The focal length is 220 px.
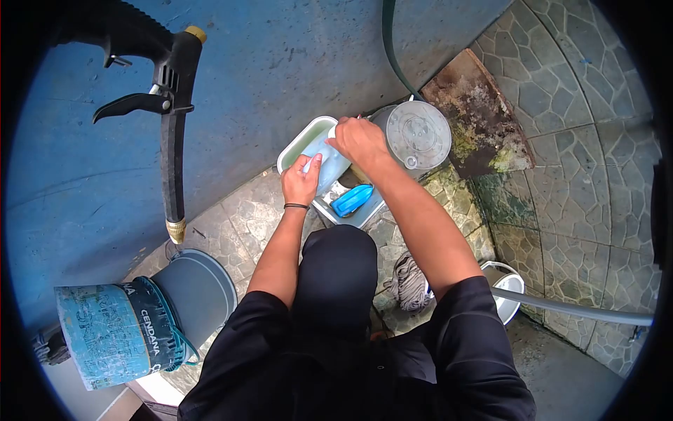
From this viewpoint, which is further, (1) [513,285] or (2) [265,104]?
(1) [513,285]

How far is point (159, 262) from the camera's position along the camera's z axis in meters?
0.73

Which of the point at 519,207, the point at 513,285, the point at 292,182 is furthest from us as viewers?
the point at 513,285

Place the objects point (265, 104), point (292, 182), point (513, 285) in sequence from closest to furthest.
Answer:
point (265, 104) < point (292, 182) < point (513, 285)

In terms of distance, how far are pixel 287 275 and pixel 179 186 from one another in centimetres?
26.0

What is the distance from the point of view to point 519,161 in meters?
0.43

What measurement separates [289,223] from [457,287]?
1.015 ft

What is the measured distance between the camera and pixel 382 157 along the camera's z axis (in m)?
0.32

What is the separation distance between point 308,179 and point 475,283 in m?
0.34

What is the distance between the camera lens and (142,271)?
73.0 cm

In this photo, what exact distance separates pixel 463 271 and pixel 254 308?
299 mm

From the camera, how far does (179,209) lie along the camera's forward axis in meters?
0.15

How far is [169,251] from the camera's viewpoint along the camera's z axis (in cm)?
72.9

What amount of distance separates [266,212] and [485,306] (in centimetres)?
70.1

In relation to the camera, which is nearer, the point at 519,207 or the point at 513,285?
the point at 519,207

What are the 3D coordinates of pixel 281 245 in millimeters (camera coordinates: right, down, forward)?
(-100, 55, 382)

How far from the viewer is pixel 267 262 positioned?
1.191ft

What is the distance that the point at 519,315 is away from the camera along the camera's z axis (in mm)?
686

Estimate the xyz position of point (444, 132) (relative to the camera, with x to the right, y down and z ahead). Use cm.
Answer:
(30.3, -23.2, 52.7)

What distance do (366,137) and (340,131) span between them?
4.9 centimetres

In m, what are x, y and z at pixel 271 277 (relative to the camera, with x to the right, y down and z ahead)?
(-0.110, 0.106, 0.346)

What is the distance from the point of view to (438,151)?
0.54 metres
